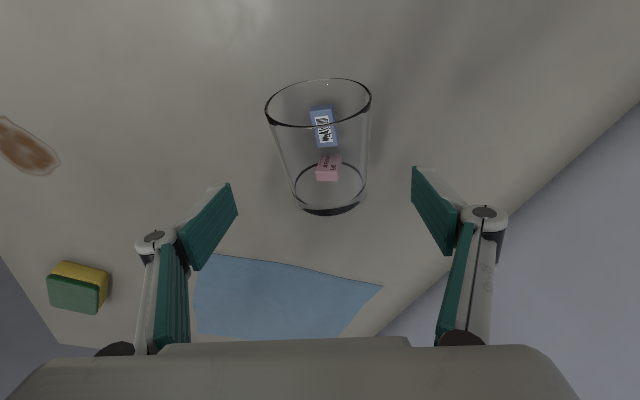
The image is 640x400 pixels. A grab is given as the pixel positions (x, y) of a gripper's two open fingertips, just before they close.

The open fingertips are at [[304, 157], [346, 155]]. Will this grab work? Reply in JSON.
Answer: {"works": false, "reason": "too_narrow"}

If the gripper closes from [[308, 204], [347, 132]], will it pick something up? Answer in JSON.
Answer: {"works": false, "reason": "finger_hits_object"}

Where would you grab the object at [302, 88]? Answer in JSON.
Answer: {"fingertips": [[271, 161], [380, 151]]}

